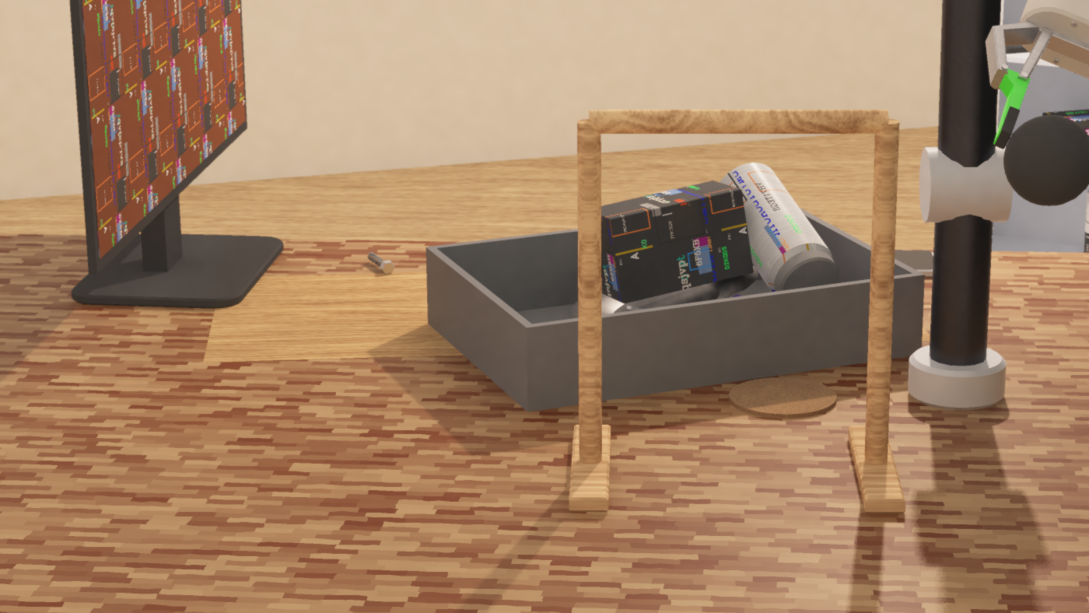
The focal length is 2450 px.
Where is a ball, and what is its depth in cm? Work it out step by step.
Position in the image: (1048, 160)
Edge pixels: (1046, 115), (1046, 205)
Span in pixels = 205 − 115 = 90 px
Physical span ≈ 6.2 cm
Distance = focal length × physical span / span in pixels = 2450 × 6.2 / 90 = 168.8 cm
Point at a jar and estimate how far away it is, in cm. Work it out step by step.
Position in the image: (780, 232)
Edge pixels: (750, 249), (803, 213)
Span in pixels = √((803 − 750)² + (249 − 213)²) = 64 px
Physical span ≈ 5.8 cm
Distance = focal length × physical span / span in pixels = 2450 × 5.8 / 64 = 222.0 cm
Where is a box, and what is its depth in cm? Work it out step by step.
Position in the image: (674, 241)
Edge pixels: (660, 192), (682, 289)
Span in pixels = √((682 − 660)² + (289 − 192)²) = 99 px
Physical span ≈ 9.3 cm
Distance = focal length × physical span / span in pixels = 2450 × 9.3 / 99 = 230.2 cm
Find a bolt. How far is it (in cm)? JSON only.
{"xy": [382, 264], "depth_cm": 245.1}
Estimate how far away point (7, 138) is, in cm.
539.2
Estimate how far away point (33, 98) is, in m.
5.38
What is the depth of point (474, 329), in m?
2.17
